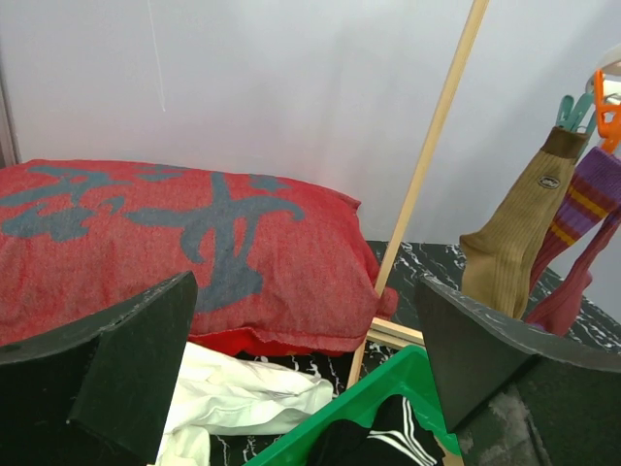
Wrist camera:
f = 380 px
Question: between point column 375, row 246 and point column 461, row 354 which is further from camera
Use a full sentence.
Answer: Between point column 461, row 354 and point column 375, row 246, the one that lies farther from the camera is point column 375, row 246.

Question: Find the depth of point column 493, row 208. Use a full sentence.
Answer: In camera coordinates, point column 493, row 208 has a depth of 92.1 cm.

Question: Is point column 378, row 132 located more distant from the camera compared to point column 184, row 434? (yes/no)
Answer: yes

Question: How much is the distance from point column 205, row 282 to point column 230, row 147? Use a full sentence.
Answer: Taking depth into account, point column 205, row 282 and point column 230, row 147 are 32.3 cm apart.

